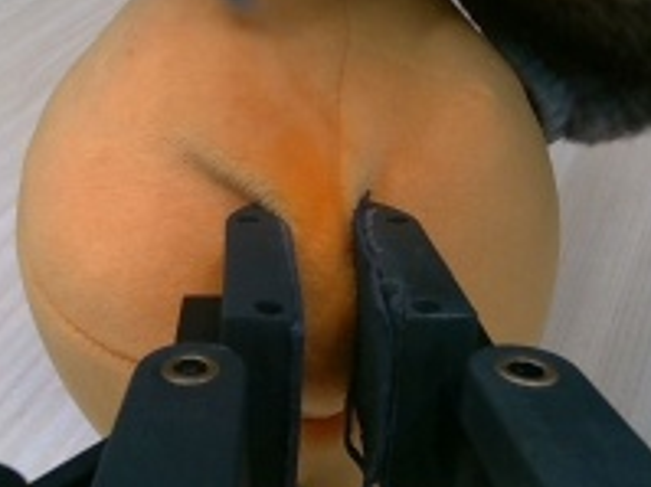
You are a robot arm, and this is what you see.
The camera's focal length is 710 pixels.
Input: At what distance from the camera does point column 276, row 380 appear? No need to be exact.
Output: 0.08 m
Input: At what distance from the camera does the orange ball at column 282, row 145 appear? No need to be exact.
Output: 0.11 m
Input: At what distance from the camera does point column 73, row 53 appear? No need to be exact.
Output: 0.34 m
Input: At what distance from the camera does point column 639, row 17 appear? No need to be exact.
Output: 0.13 m
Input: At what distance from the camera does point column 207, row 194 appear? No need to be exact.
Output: 0.11 m
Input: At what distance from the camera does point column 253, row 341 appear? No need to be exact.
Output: 0.08 m
